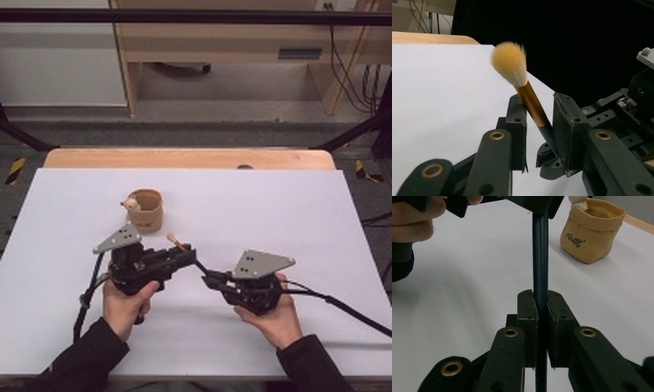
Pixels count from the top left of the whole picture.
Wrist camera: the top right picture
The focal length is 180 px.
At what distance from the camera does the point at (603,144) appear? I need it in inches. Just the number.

2.5

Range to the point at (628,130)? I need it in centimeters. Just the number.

16.7

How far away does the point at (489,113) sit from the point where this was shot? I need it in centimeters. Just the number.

31.2

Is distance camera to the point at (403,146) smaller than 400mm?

Yes.

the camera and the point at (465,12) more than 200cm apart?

No.

